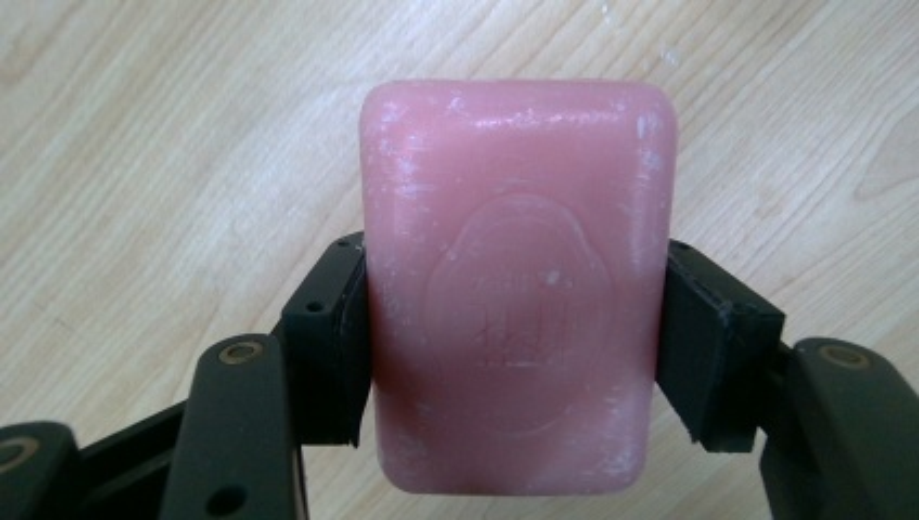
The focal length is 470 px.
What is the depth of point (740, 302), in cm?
7.1
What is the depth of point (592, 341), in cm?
8.0
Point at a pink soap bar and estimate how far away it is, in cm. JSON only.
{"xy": [519, 167], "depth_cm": 7.3}
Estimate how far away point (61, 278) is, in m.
0.16
